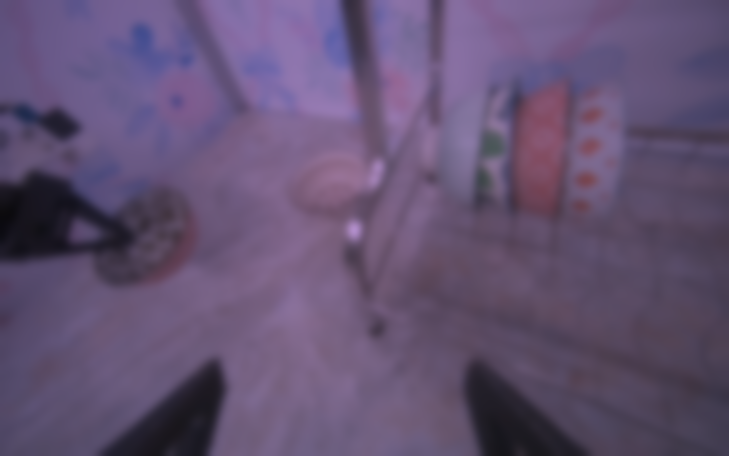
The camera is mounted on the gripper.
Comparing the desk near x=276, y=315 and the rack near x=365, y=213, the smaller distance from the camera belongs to the rack.
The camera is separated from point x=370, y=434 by nine inches.
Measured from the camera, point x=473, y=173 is nine inches away.
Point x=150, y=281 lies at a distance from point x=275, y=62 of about twenty inches.
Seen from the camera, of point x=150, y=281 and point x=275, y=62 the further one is point x=275, y=62.
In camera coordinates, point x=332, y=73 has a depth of twenty inches.
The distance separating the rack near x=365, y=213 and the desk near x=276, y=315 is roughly eight inches.
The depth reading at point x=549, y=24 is twelve inches.
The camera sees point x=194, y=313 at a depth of fourteen inches.
